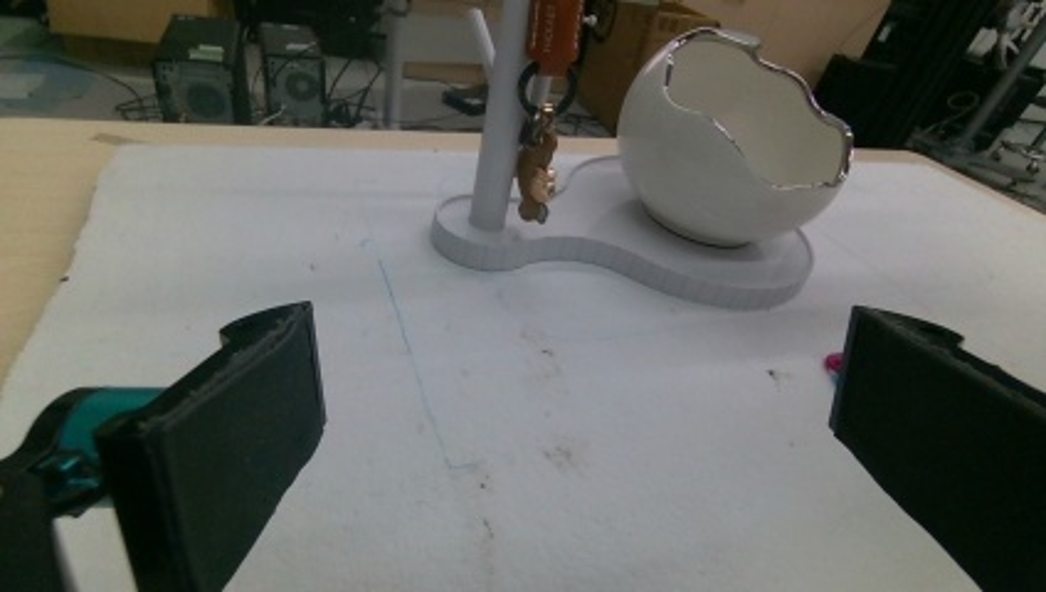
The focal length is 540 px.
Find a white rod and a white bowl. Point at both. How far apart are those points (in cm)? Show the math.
White rod: pixel (494, 166), depth ≈ 27.2 cm
White bowl: pixel (736, 149), depth ≈ 26.7 cm
Difference across the image ≈ 12.2 cm
Depth difference = 27.2 - 26.7 = 0.5 cm
Distance = √(difference across the image² + depth difference²) = √(12.2² + 0.5²) = 12.2 cm
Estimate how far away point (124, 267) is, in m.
0.238
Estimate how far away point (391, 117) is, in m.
1.800
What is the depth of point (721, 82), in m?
0.340
